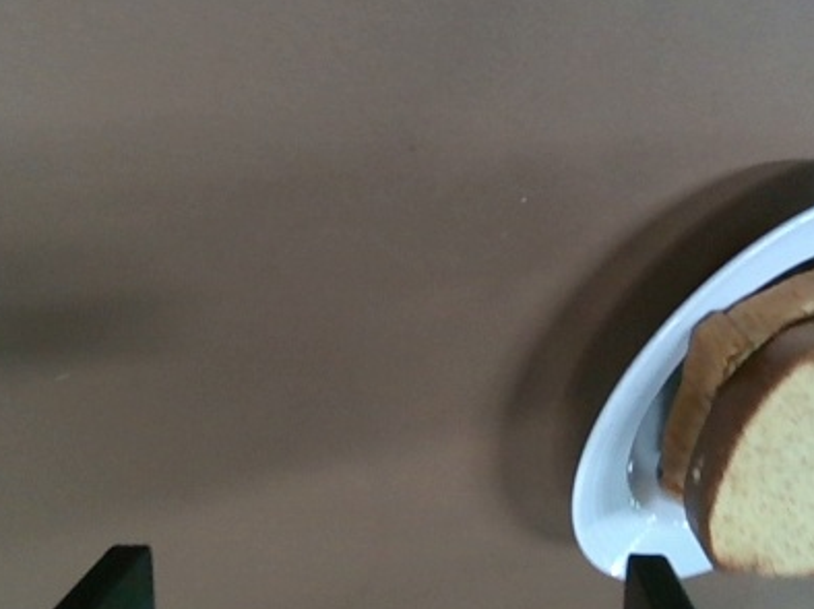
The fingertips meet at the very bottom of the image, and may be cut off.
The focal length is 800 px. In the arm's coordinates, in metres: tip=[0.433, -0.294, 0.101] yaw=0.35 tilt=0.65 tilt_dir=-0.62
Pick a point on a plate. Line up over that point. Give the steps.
Plate: pixel (624, 517)
Where the gripper would land: (260, 311)
Offset right in the picture ~ 0.134 m
Offset up in the picture ~ -0.137 m
Picture right, in the arm's axes = (cos(yaw), sin(yaw)) = (cos(0.35), sin(0.35)) = (0.939, 0.343)
Picture up, in the arm's axes = (-sin(yaw), cos(yaw)) = (-0.343, 0.939)
Move = offset right * picture right + offset up * picture up = 0.134 * (0.939, 0.343) + (-0.137) * (-0.343, 0.939) = (0.173, -0.083) m
Goal = tip + move = (0.433, -0.294) + (0.173, -0.083) = (0.606, -0.377) m
Length of the move = sqrt(0.173**2 + (-0.083)**2) = 0.192 m
Already lined up (within 0.02 m)? 0.192 >= 0.02, so no
